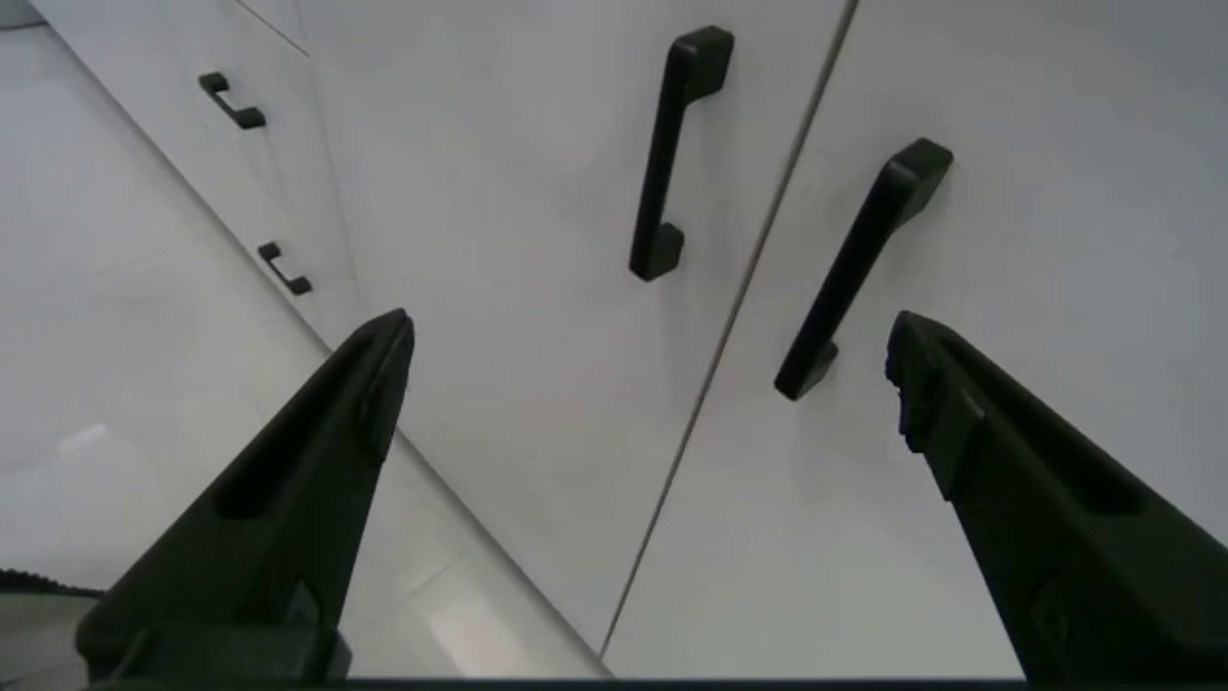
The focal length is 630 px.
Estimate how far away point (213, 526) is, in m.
0.072
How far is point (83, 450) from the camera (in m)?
0.811
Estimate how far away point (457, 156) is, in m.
0.365
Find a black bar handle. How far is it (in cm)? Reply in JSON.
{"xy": [910, 175], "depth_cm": 16.3}
